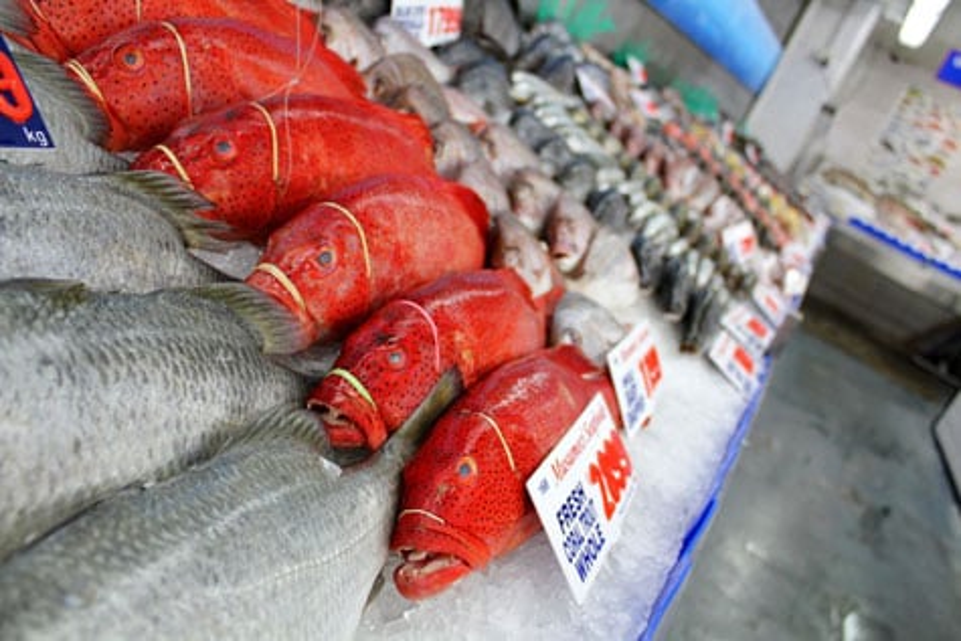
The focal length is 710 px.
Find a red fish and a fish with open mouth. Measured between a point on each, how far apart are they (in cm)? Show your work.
Red fish: pixel (288, 154), depth: about 69.6 cm
Fish with open mouth: pixel (488, 468), depth: about 62.5 cm
Offset across the image: about 35.2 cm
Depth offset = 69.6 - 62.5 = 7.1 cm
Distance = sqrt(offset across the image^2 + depth offset^2) = sqrt(35.2^2 + 7.1^2) = 35.9 cm
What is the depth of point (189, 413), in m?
0.513
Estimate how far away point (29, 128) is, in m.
0.577
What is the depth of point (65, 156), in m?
0.615
